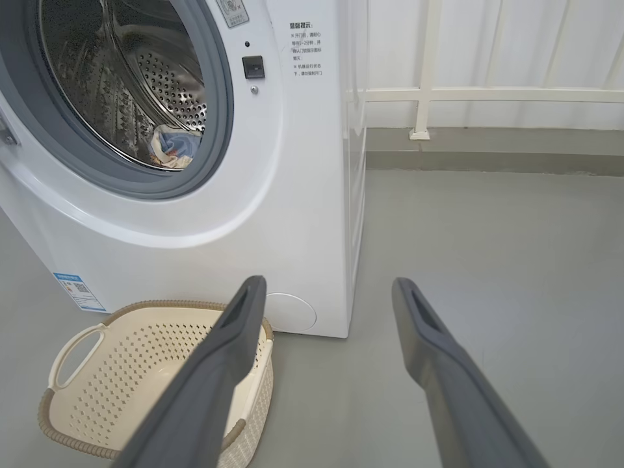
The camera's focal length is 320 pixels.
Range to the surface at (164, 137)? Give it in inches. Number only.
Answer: 20.0
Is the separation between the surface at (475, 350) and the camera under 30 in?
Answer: yep
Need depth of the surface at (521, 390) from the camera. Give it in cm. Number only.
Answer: 45.5
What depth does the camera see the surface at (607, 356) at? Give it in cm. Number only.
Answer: 48.0
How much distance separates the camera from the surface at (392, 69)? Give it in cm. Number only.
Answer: 100.3
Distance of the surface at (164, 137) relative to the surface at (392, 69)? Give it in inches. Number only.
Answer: 31.1
